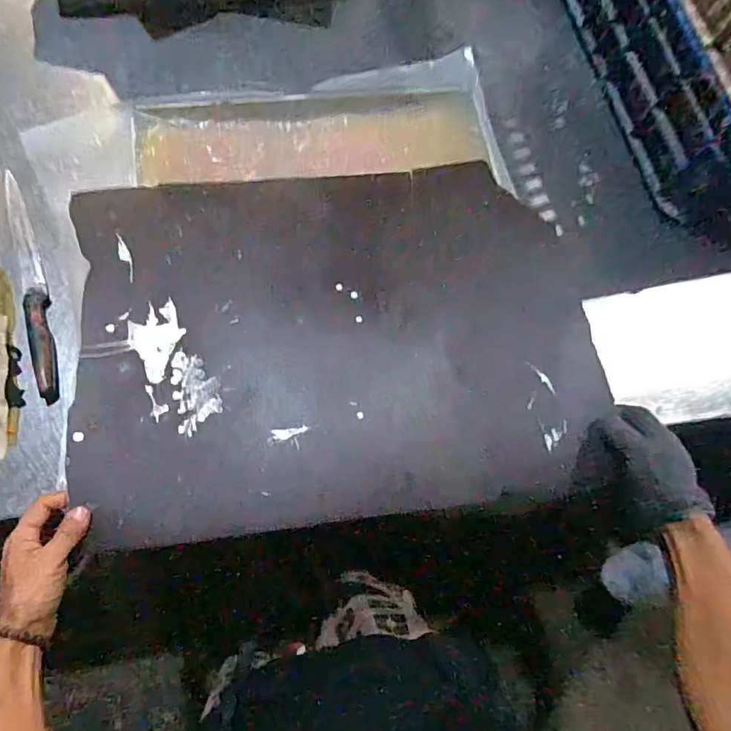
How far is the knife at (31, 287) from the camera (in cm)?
62.7
